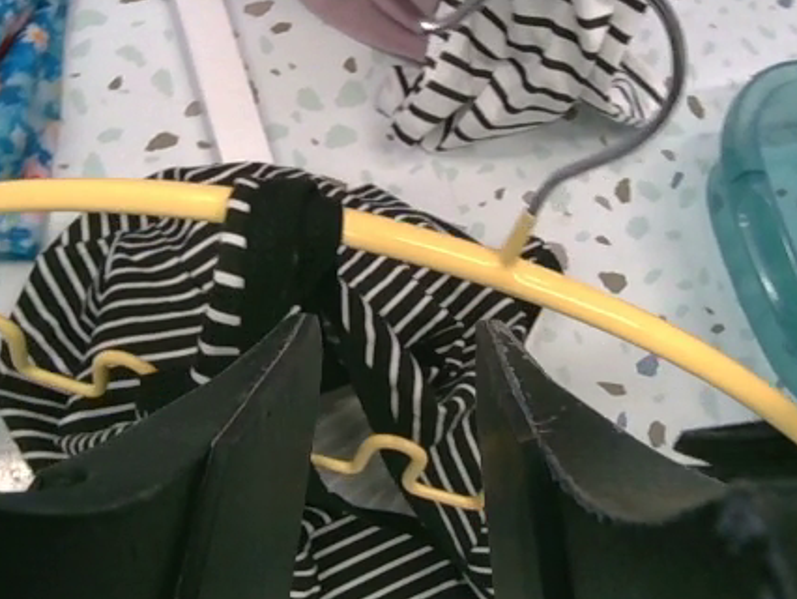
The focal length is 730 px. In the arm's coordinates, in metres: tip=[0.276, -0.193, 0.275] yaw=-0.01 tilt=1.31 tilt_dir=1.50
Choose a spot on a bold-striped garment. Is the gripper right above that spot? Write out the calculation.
Bold-striped garment: pixel (182, 292)
Going straight down, the gripper lands at: (287, 479)
Error right in the picture: about -0.060 m
Error up in the picture: about 0.071 m
Picture right, in the arm's axes = (cos(yaw), sin(yaw)) = (cos(-0.01), sin(-0.01)) = (1.000, -0.010)
Picture up, in the arm's axes = (-sin(yaw), cos(yaw)) = (0.010, 1.000)
Move = error right * picture right + error up * picture up = -0.060 * (1.000, -0.010) + 0.071 * (0.010, 1.000) = (-0.059, 0.072) m
Target = tip + move = (0.276, -0.193) + (-0.059, 0.072) = (0.217, -0.121) m
Distance to move = sqrt((-0.059)^2 + 0.072^2) = 0.093 m
Lined up (within 0.02 m)? 0.093 >= 0.02, so no
